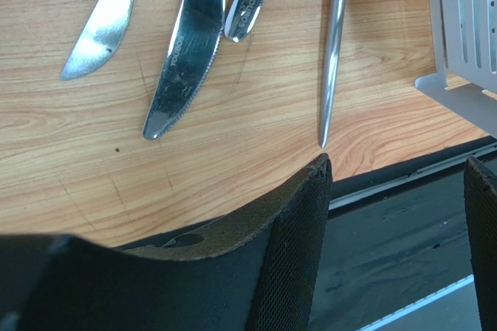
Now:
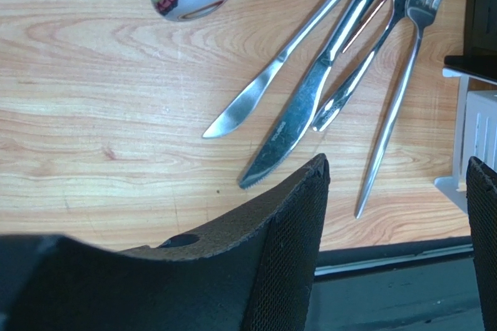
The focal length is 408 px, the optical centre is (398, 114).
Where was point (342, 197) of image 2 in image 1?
[297, 124]
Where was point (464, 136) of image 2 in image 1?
[444, 15]
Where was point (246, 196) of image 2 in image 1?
[162, 150]
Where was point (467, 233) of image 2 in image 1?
[467, 139]
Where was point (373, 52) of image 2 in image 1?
out of view
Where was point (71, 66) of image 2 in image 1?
out of view
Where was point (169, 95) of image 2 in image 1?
out of view
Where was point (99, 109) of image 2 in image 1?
out of view
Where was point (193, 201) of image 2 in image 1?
[85, 169]
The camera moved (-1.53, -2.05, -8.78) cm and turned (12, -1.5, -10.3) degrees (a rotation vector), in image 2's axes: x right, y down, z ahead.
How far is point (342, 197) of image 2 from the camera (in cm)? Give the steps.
In image 1: (297, 124)
Lens distortion: small
Corrected for the turn = (297, 124) rotated by (-12, 1.5, 10.3) degrees = (298, 193)
Shift in x = 298 − 342 = -44 px
Pixels from centre = 298 − 398 = -100 px
Depth = (focal length × move right − pixels from centre × move ahead) ÷ shift = (408 × (-1.53) − (-100) × (-8.78)) ÷ (-44) = (-624.24 − 878) ÷ (-44) = -1502.24 ÷ (-44) = 34.1 cm
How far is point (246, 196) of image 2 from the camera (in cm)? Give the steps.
In image 1: (162, 150)
Lens distortion: small
Corrected for the turn = (162, 150) rotated by (-12, 1.5, 10.3) degrees = (159, 194)
Shift in x = 159 − 246 = -87 px
Pixels from centre = 159 − 398 = -239 px
Depth = (focal length × move right − pixels from centre × move ahead) ÷ shift = (408 × (-1.53) − (-239) × (-8.78)) ÷ (-87) = (-624.24 − 2098.42) ÷ (-87) = -2722.66 ÷ (-87) = 31.3 cm
